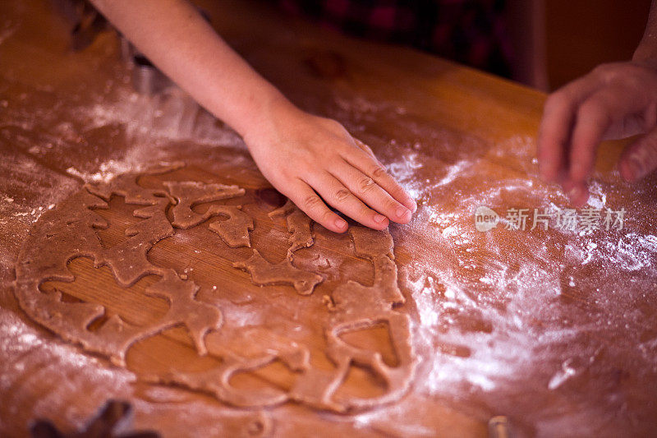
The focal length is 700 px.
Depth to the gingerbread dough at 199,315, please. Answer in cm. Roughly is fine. About 58 cm from the camera.
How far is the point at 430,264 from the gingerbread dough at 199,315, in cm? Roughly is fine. Straight line: 21 cm.
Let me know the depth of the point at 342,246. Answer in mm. Depth: 652 mm.
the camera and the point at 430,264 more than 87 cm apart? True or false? False.
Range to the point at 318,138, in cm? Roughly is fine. It's roughly 70 cm from the lens.
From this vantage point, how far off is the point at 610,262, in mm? Roughly 643 mm from the viewpoint.
